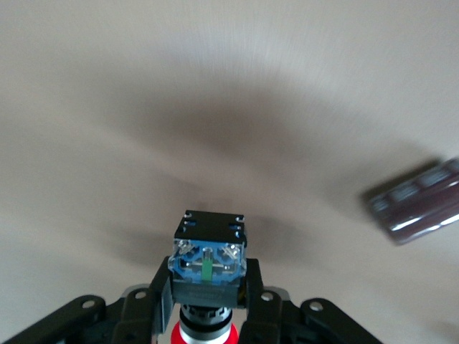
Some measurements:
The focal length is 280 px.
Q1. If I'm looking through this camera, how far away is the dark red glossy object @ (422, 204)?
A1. Its depth is about 5.7 in.

